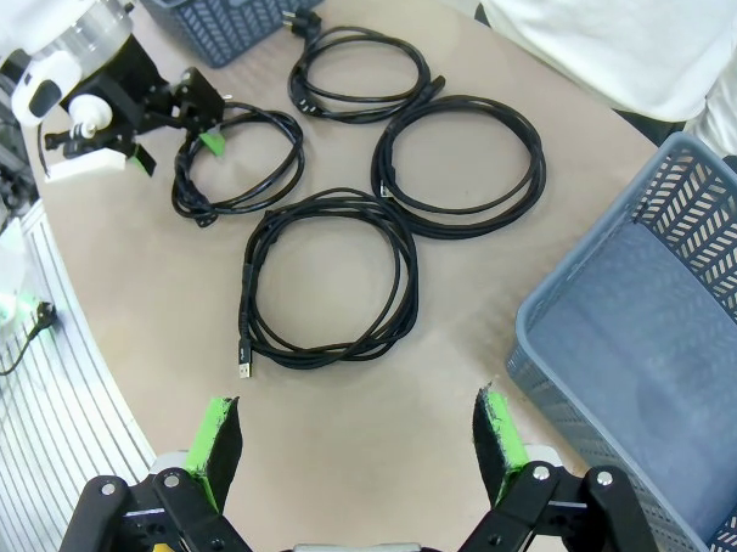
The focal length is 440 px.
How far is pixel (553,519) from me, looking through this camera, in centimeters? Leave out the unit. 8.7
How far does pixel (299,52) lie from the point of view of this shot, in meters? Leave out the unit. 0.512
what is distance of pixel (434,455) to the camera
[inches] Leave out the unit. 13.2
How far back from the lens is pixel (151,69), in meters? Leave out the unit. 0.336
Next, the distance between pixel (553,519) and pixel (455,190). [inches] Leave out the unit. 14.0
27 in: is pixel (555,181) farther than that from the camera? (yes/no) no
